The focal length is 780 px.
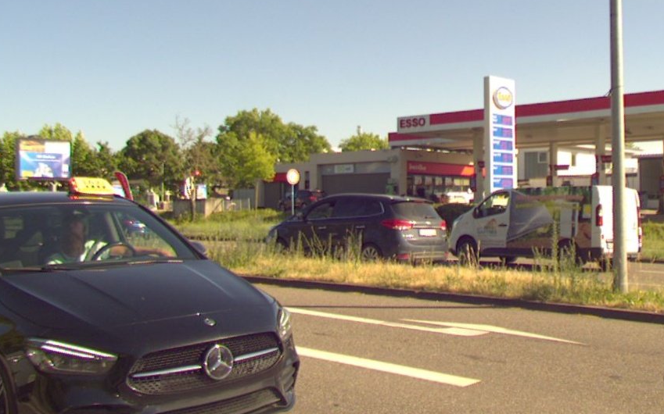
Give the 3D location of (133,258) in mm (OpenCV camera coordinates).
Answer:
(-1584, 404, 6495)

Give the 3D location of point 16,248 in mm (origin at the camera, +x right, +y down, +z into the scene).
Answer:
(-2694, 334, 7012)

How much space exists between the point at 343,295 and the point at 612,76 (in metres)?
4.95

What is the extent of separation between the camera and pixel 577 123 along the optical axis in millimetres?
39645

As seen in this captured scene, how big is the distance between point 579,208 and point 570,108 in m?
21.6

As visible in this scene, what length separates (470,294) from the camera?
34.5 ft

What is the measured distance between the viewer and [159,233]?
599 centimetres

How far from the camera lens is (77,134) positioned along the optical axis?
73474 millimetres

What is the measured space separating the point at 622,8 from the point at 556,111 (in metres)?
29.6

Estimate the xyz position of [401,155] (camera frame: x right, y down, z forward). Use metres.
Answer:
(4.97, -3.49, 54.41)

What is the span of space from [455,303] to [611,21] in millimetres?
4094

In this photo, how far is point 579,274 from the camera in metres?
9.81

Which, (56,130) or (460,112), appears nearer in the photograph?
(460,112)

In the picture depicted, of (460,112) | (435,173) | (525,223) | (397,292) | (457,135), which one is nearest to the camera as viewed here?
(397,292)

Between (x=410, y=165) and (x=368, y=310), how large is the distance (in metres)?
46.0

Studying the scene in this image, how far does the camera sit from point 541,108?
38.4 meters

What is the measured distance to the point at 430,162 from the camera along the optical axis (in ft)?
186

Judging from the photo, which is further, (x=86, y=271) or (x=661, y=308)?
(x=661, y=308)

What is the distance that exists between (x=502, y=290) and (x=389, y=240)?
4563 millimetres

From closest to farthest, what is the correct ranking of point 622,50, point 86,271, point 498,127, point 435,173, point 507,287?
point 86,271, point 622,50, point 507,287, point 498,127, point 435,173

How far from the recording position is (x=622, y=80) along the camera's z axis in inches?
373

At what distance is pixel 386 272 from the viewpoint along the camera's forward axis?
12105 millimetres

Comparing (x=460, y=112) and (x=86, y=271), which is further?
(x=460, y=112)
